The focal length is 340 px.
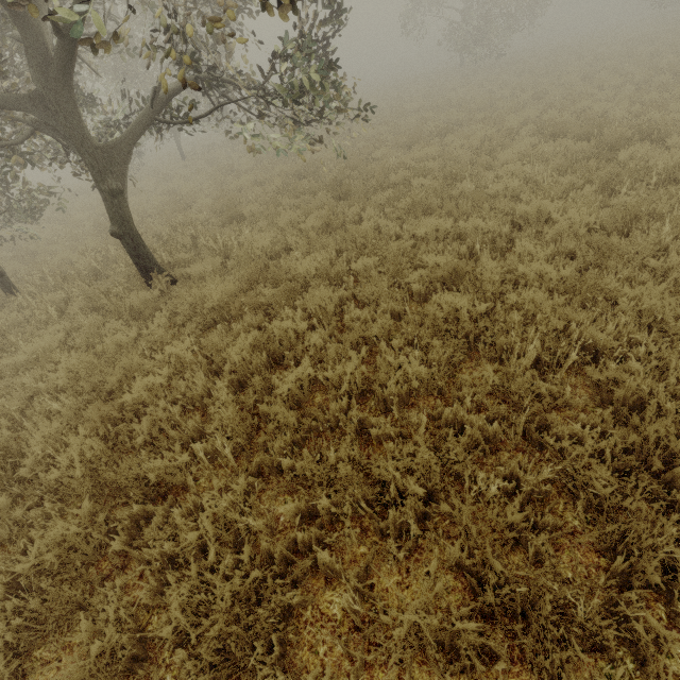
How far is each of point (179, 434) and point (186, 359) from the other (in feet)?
3.94

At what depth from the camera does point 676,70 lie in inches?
457

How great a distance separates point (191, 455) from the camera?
381 cm

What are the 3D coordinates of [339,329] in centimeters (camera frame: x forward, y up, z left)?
(522, 16, 1)

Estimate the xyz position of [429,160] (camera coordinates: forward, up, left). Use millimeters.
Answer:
(9117, 4801, -2408)

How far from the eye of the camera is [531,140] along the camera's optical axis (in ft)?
29.5

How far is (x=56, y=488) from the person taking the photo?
12.8 ft

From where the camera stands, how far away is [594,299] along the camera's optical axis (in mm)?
3998

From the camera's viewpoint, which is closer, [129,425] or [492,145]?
[129,425]

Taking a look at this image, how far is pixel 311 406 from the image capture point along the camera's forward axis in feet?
13.6

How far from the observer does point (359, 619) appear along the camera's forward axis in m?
2.43

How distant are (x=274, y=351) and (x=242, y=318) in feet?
4.36

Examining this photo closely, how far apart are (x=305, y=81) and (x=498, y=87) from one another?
16.5 metres

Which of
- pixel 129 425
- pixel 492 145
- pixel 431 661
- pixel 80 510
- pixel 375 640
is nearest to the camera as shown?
pixel 431 661

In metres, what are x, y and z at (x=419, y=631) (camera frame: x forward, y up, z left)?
(2.23, -1.91, -0.52)

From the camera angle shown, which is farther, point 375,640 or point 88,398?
point 88,398

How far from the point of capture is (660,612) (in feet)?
7.18

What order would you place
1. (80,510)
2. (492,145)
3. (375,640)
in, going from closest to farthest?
(375,640), (80,510), (492,145)

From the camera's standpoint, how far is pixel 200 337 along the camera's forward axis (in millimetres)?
5621

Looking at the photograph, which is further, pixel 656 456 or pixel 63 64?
pixel 63 64

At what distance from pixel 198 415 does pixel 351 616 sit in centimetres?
259

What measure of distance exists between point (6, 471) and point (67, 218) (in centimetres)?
1492

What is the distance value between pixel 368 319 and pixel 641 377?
2.97m
